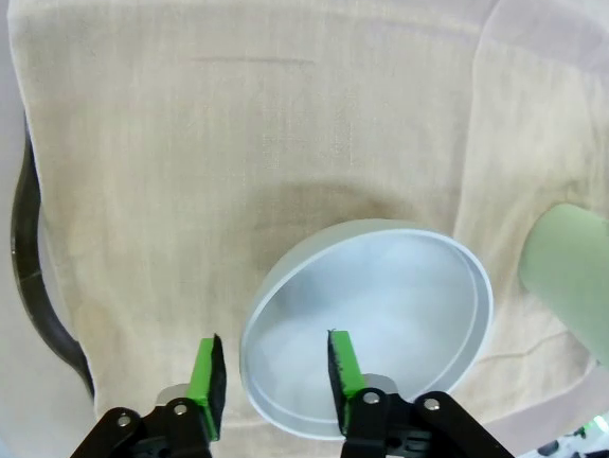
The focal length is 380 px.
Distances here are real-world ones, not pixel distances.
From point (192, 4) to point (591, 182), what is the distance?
0.254 metres

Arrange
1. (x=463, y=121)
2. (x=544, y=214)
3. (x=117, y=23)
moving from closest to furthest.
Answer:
1. (x=117, y=23)
2. (x=463, y=121)
3. (x=544, y=214)

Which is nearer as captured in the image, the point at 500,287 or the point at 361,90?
the point at 361,90

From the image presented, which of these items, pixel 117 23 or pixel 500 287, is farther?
pixel 500 287

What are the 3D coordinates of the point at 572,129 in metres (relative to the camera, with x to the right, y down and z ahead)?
(0.160, -0.061, 0.187)

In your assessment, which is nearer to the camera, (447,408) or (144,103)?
(447,408)

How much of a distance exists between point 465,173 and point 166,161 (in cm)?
14.7

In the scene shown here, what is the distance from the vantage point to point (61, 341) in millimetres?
154

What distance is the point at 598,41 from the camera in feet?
0.535

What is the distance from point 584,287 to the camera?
0.164 metres

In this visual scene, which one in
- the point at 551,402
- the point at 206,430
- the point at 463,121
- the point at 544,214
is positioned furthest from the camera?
the point at 551,402

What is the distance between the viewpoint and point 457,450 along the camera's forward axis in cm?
8.0

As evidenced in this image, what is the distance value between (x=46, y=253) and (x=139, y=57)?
9.6 centimetres

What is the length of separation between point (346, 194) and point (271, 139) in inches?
1.71

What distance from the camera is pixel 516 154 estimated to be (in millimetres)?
187

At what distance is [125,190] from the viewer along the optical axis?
0.526 feet

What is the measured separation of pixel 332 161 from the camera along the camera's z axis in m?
0.171

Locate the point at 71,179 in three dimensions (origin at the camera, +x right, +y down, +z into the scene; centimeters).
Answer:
(-10.1, -2.2, 14.5)

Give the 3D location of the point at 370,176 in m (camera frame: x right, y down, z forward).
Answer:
(0.031, -0.025, 0.178)

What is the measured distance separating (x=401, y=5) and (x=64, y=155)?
16.0 cm

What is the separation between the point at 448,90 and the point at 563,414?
409 mm

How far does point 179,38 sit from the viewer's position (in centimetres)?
14.1

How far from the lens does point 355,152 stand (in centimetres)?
17.2
